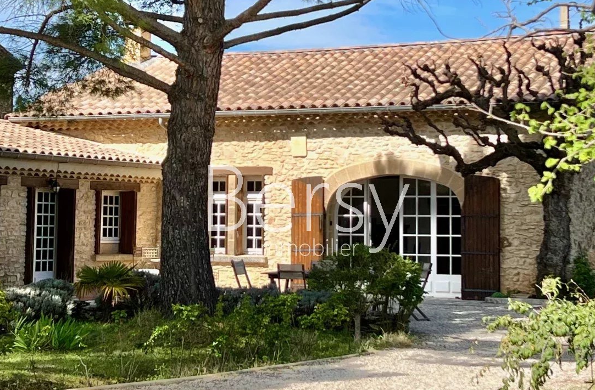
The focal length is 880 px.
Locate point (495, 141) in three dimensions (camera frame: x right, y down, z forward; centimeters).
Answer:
(326, -87, 1443)

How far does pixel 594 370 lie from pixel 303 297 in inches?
141

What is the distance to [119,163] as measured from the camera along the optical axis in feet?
52.0

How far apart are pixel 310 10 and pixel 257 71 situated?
7.54 meters

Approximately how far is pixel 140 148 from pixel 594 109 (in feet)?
45.4

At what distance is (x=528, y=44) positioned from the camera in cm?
1649

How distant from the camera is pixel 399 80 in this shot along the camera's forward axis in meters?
16.1

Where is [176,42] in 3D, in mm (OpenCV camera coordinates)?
(-1440, -1819, 10527)

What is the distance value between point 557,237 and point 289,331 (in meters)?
6.13

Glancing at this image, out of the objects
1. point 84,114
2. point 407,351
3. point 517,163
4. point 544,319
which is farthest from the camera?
point 84,114

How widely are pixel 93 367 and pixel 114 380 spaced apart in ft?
2.16

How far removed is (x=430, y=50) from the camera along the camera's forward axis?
1735cm

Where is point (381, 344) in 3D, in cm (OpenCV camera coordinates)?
(92, 165, 967)

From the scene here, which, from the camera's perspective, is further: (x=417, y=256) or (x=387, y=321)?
(x=417, y=256)

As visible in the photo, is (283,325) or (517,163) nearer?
(283,325)

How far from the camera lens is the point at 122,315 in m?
11.0

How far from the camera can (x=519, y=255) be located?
47.4 ft

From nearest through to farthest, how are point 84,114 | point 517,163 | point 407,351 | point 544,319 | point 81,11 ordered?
point 544,319 < point 81,11 < point 407,351 < point 517,163 < point 84,114

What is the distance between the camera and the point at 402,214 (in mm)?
15995

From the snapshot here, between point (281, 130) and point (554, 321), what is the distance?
37.1 feet

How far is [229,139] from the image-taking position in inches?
659

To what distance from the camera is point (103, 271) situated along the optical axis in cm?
1224
